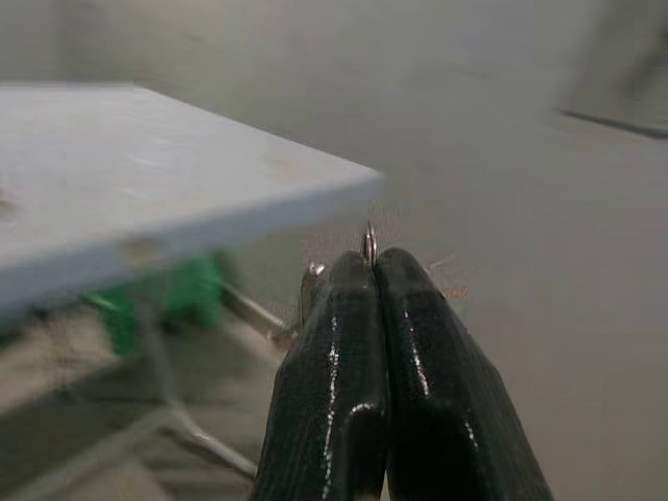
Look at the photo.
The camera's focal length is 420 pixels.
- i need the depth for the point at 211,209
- It's about 42.9 centimetres away.
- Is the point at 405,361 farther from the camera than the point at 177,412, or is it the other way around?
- It would be the point at 177,412.
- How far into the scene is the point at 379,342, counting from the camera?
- Somewhere near 6.7 centimetres.
